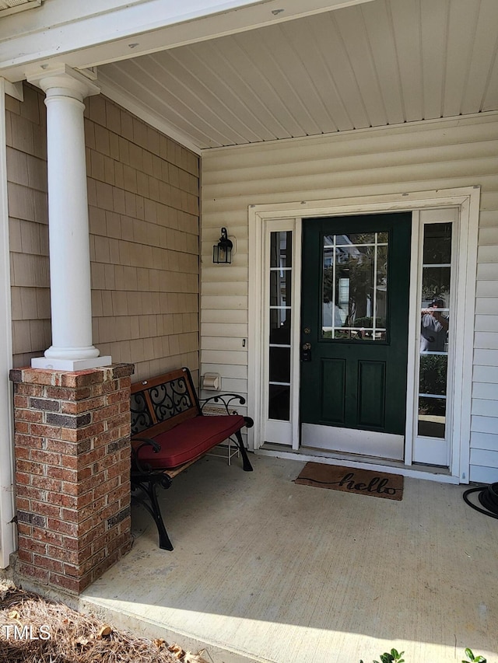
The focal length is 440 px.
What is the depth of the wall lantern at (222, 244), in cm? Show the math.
Endpoints: (223, 227), (222, 264)
True size ≈ 32.7 cm
Size in pixels = √((223 − 222)² + (264 − 227)²) = 37 px
Depth = focal length × true size / size in pixels = 440 × 32.7 / 37 = 388.9 cm
